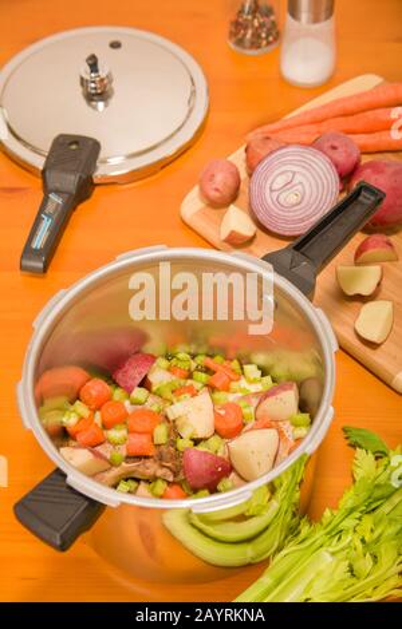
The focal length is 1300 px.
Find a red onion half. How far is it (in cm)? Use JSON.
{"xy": [292, 189], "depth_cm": 119.5}
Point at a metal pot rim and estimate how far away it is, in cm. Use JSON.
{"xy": [162, 256], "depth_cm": 104.5}
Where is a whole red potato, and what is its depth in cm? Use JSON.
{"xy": [220, 182], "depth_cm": 121.4}
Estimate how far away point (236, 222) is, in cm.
120.1
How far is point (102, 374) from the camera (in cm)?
112.5
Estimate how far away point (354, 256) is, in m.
1.192
